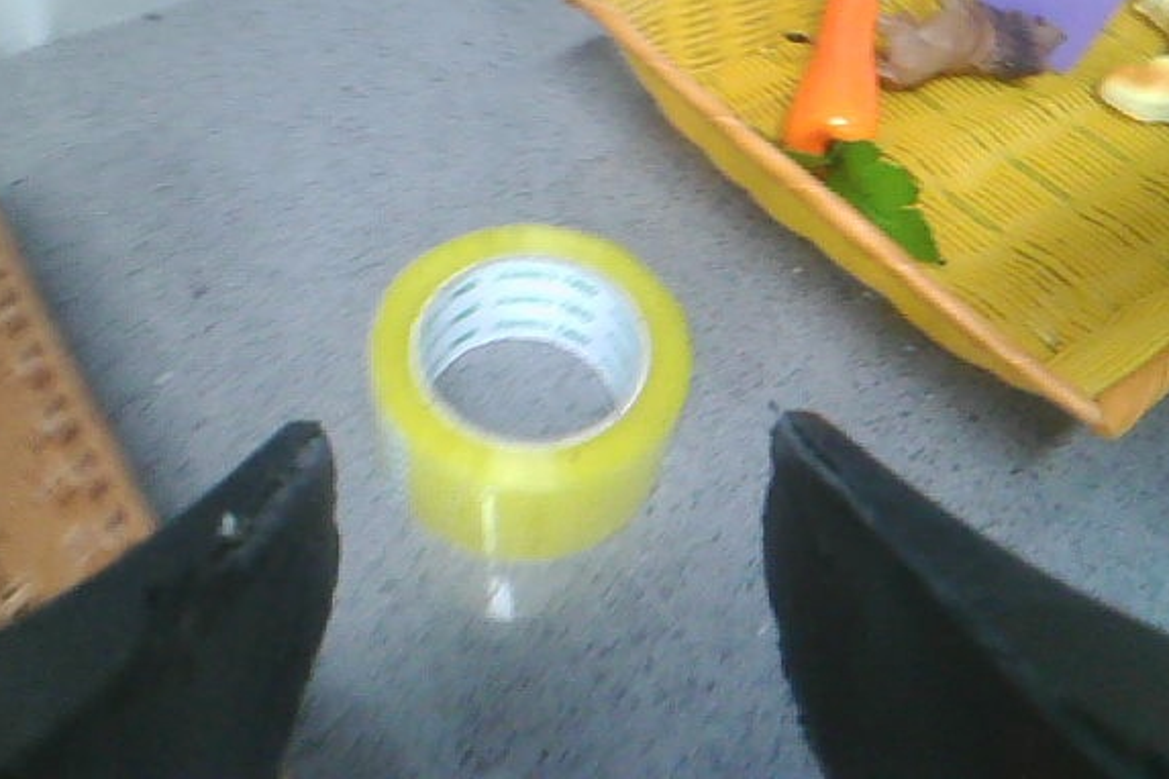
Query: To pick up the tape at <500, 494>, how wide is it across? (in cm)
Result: 10.6 centimeters
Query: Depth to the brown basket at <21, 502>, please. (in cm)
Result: 30.1 centimeters
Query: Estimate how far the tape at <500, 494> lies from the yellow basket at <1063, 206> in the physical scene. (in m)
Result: 0.312 meters
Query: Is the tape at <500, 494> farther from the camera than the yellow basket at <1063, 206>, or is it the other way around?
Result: the yellow basket
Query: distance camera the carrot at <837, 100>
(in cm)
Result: 44.9 centimeters
